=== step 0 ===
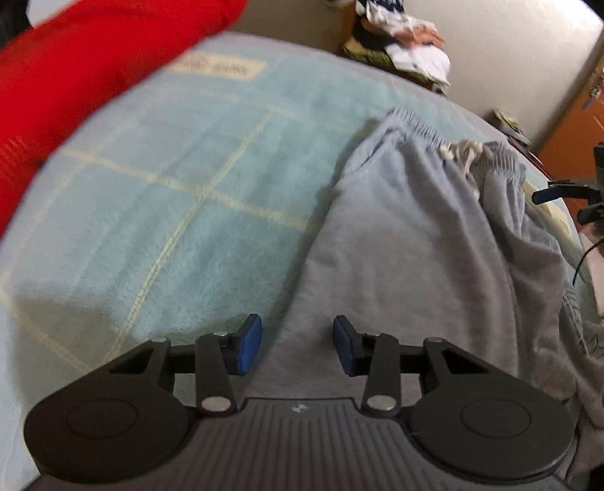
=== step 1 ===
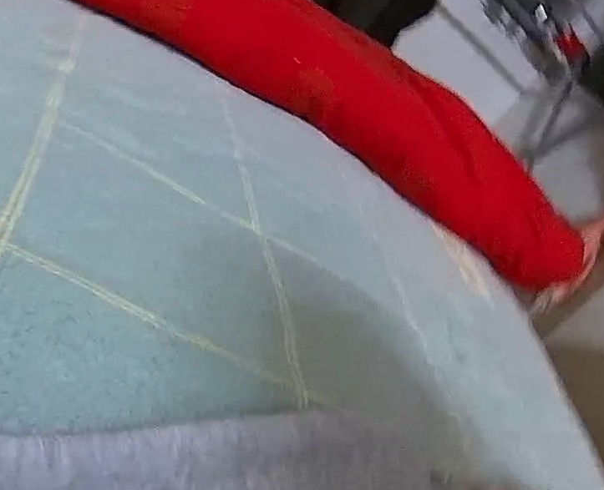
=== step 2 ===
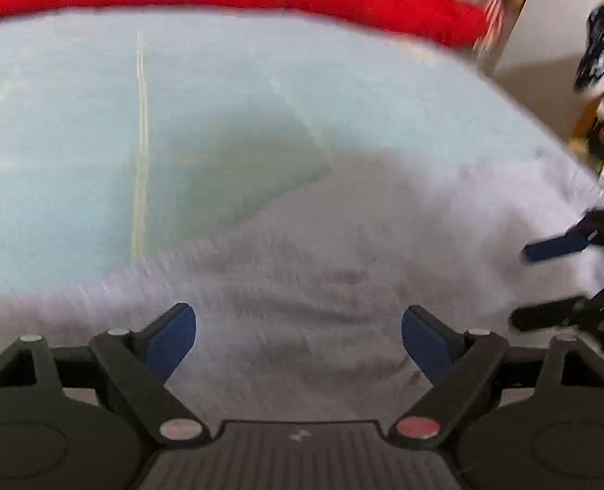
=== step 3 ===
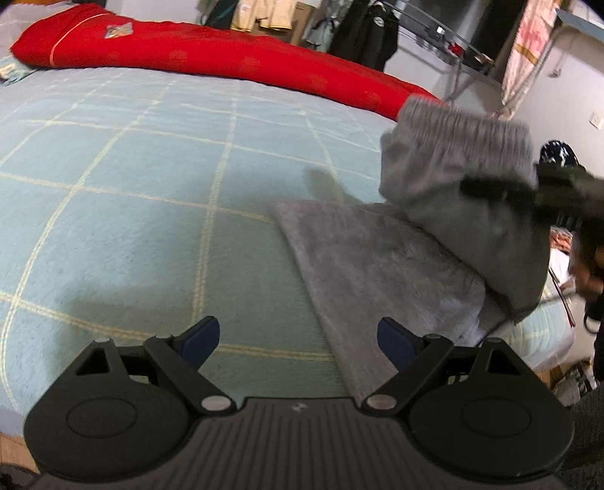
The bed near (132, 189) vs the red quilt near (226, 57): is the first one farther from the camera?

No.

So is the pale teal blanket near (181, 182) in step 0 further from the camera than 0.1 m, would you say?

Yes.

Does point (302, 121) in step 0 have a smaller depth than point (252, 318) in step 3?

No.

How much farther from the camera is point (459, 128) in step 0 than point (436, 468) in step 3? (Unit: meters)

0.328

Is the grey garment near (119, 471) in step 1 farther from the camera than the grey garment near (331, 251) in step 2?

No.

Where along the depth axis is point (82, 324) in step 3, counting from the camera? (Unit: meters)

0.143

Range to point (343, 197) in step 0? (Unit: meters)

0.209

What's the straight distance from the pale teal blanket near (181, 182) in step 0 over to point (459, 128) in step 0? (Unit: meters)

0.415

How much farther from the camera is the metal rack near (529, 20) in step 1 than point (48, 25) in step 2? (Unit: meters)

2.078

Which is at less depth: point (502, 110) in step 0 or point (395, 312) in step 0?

point (395, 312) in step 0

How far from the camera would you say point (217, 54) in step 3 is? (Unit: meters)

0.561

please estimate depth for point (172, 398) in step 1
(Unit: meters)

0.237

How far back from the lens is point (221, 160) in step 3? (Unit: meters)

0.321

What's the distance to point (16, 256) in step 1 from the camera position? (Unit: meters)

0.234

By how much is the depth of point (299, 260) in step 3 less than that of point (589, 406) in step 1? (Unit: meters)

1.465

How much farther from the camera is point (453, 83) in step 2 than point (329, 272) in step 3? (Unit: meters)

0.376

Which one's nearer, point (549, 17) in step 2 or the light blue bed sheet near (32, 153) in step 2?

light blue bed sheet near (32, 153) in step 2

